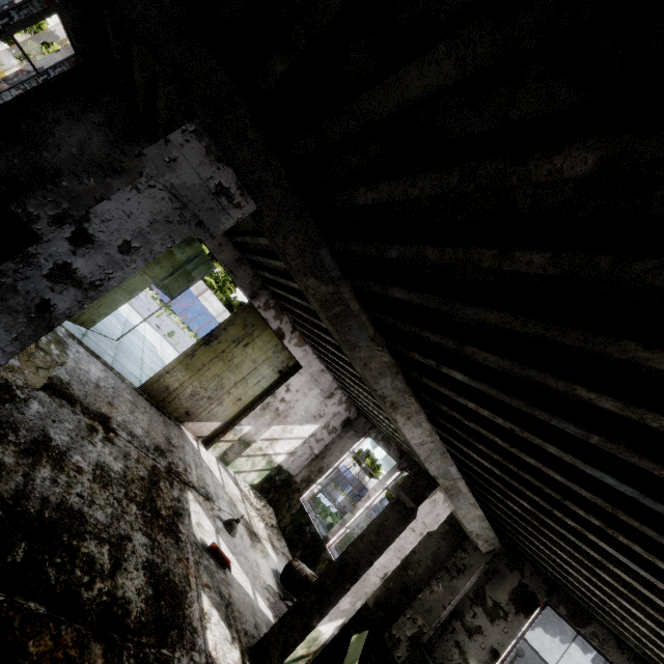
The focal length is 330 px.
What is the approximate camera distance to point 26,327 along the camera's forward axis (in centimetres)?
259

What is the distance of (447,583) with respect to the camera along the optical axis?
721cm

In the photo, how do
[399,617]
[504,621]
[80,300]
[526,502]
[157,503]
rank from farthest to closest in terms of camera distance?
1. [399,617]
2. [504,621]
3. [157,503]
4. [526,502]
5. [80,300]

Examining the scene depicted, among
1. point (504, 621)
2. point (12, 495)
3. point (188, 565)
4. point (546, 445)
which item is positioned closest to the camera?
point (546, 445)

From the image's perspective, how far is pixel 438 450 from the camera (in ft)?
17.7

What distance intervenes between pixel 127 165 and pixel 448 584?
11.7 m

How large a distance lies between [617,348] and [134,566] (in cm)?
586

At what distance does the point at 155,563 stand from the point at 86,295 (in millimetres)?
4297

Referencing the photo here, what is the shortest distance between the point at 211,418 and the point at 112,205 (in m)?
8.77

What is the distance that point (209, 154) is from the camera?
285 centimetres

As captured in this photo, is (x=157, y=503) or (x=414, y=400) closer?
(x=414, y=400)

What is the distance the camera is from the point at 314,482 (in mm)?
11320

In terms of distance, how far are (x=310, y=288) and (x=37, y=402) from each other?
16.1 ft

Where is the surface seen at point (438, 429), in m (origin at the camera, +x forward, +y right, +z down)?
(5.56, 1.78, 1.63)

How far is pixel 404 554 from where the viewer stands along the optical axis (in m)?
5.68

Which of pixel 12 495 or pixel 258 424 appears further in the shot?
pixel 258 424

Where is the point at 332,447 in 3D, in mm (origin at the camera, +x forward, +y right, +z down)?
(12109, 19, 4219)

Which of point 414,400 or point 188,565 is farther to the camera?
point 188,565

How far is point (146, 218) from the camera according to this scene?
2764mm

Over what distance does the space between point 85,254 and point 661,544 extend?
545 centimetres

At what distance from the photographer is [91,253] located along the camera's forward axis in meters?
2.66

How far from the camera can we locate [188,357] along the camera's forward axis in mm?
9539

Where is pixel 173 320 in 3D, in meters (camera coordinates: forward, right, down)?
(25.36, -12.09, -0.91)
